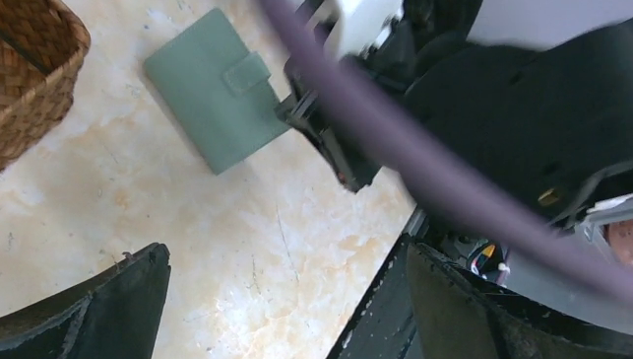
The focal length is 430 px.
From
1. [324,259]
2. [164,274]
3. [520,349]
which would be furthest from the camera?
[324,259]

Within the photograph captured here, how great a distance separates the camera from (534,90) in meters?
0.117

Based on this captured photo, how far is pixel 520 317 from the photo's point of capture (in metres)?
0.085

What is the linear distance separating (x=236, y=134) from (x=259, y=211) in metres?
0.070

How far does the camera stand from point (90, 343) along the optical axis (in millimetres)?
85

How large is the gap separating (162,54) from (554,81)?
0.284m

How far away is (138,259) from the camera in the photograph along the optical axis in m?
0.119

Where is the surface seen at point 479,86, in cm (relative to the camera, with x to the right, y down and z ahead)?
(4.6, -2.6, 12.4)

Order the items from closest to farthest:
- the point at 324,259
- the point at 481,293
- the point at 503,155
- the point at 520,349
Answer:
the point at 520,349
the point at 481,293
the point at 503,155
the point at 324,259

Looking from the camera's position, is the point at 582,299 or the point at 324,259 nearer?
the point at 324,259

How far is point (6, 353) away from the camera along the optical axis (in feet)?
0.194

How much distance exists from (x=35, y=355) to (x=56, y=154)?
247 mm

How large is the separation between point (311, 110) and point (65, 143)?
0.606 ft

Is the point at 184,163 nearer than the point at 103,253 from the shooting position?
No

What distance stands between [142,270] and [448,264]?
8.7 centimetres

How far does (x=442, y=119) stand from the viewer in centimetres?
13.0

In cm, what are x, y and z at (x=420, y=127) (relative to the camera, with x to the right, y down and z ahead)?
(3.2, -1.6, 13.3)

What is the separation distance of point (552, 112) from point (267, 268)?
27.0 cm

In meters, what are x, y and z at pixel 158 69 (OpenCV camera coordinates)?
(-0.122, -0.085, 0.325)

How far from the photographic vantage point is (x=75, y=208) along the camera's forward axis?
27.0 centimetres

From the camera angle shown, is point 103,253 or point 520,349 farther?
point 103,253

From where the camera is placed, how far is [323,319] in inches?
14.41

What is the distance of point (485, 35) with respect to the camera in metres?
0.692
